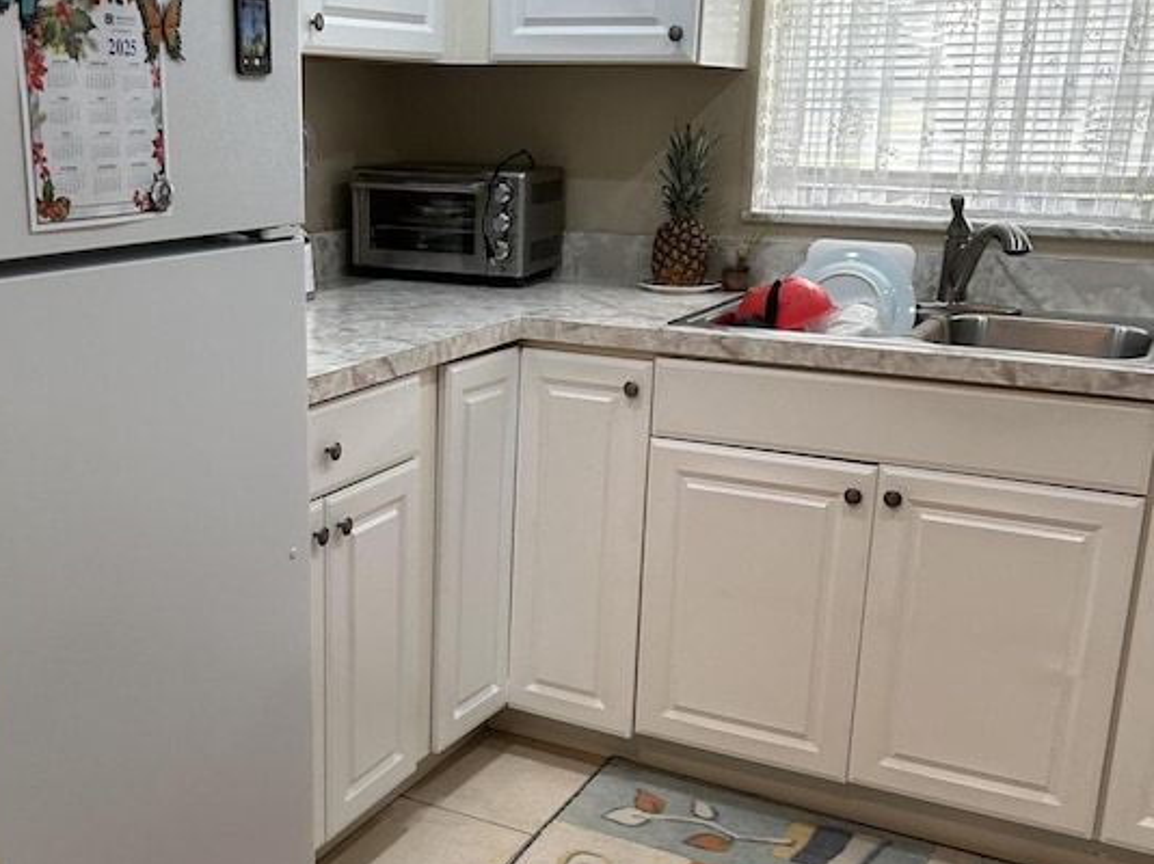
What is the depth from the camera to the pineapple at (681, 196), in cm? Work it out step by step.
Opposite edges: (687, 123), (685, 289)
Real size across the view ≈ 35.9 cm
Size in the image = √((687 − 685)² + (289 − 123)²) = 166 px
Focal length ≈ 1410 px
Distance = focal length × real size / size in the image = 1410 × 35.9 / 166 = 304.9 cm
